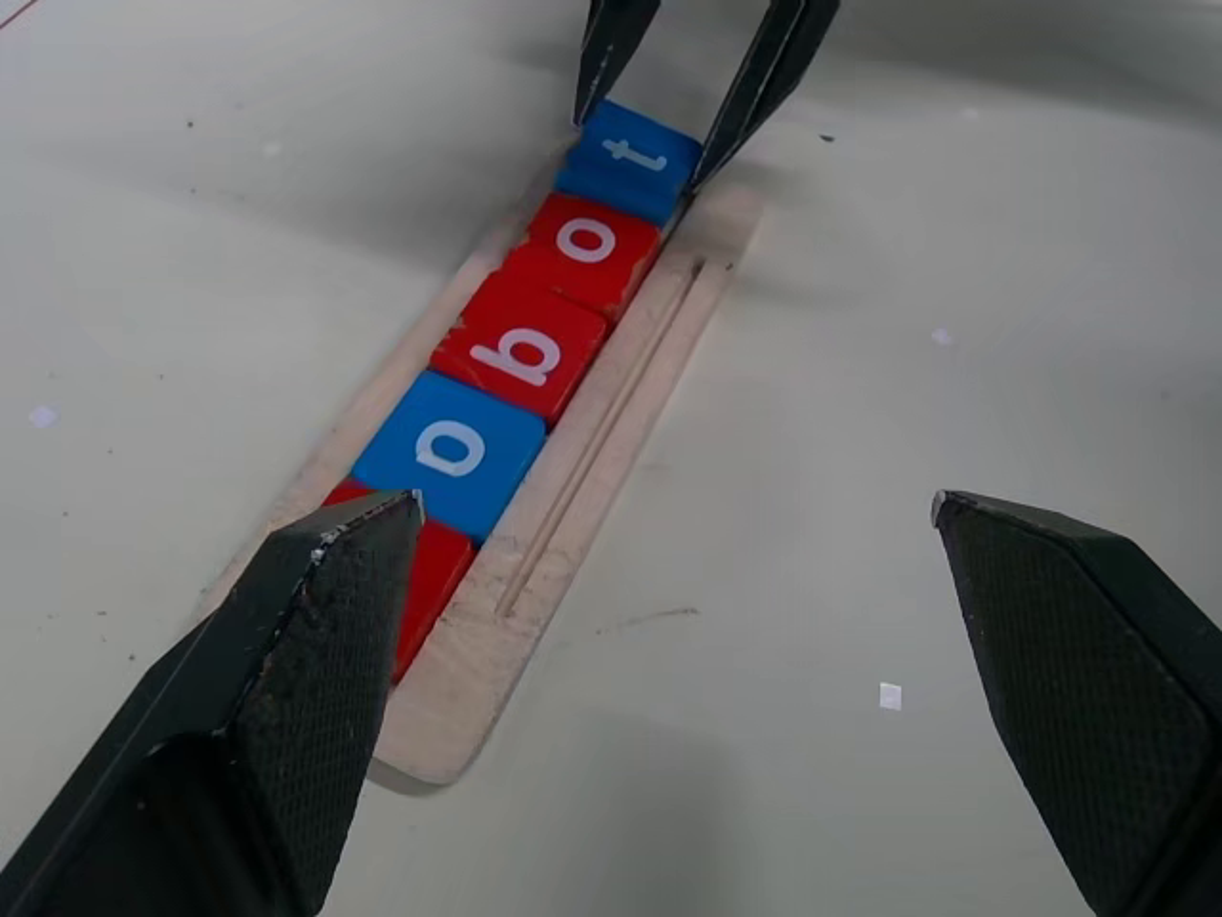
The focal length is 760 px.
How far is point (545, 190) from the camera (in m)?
0.201
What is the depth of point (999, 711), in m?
0.086
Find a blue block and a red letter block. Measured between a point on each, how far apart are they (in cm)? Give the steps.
Blue block: pixel (455, 444), depth ~ 15.9 cm
Red letter block: pixel (443, 549), depth ~ 14.9 cm
Gap across the image ~ 2.1 cm
Depth gap = 15.9 - 14.9 = 1.0 cm
Distance = sqrt(gap across the image**2 + depth gap**2) = sqrt(2.1**2 + 1.0**2) = 2.3 cm
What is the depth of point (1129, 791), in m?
0.064
